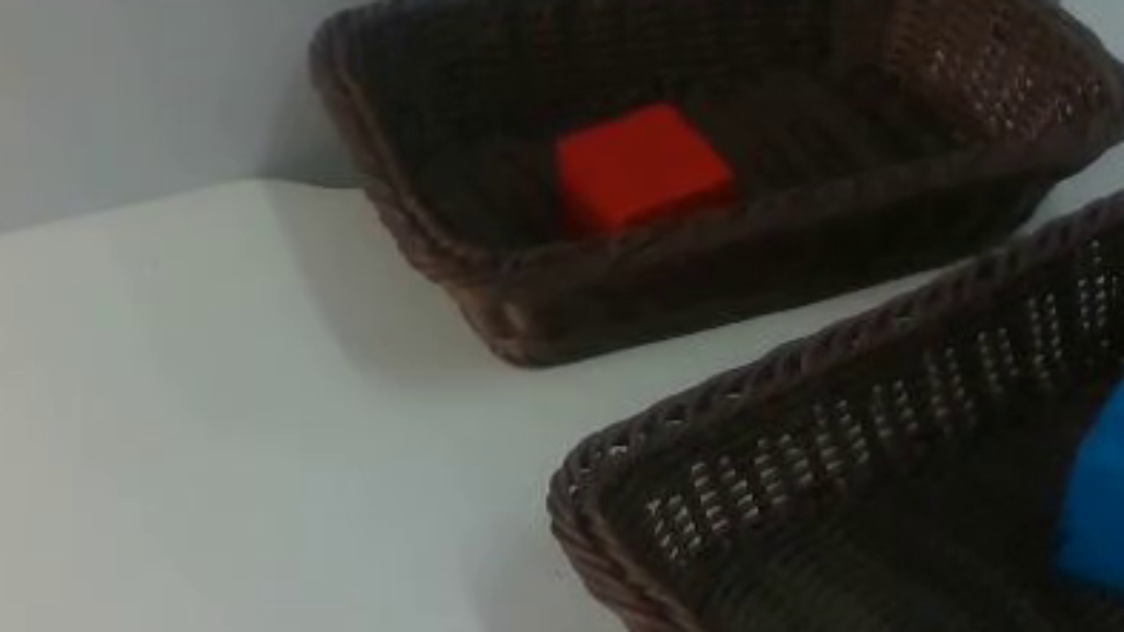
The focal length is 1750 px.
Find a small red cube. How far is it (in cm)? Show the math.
Location: (639, 167)
Opposite edges: (561, 186), (714, 148)
Span in the image = sqrt((714 - 561)^2 + (186 - 148)^2) = 158 px
Real span ≈ 5.8 cm
Depth = focal length * real span / span in the image = 1750 * 5.8 / 158 = 64.2 cm
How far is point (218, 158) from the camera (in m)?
0.74
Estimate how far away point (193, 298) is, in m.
0.69
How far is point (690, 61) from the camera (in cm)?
76.4
